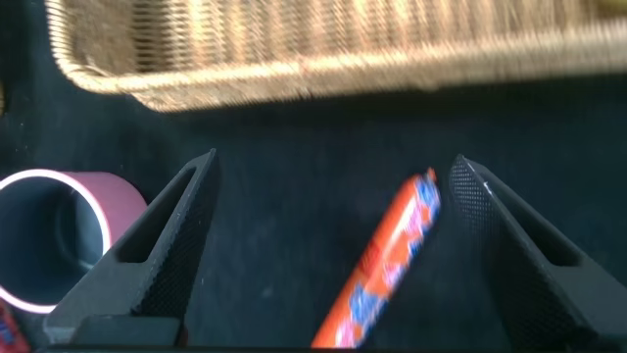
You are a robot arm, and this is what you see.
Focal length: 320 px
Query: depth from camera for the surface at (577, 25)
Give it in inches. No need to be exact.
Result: 8 inches
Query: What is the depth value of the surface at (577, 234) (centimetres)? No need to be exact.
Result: 22 centimetres
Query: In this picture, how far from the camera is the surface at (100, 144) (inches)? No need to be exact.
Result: 9 inches
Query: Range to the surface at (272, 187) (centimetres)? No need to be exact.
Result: 23 centimetres
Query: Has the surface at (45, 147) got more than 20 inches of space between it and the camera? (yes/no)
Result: No
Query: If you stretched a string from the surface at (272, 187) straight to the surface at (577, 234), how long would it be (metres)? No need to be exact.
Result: 0.22 metres
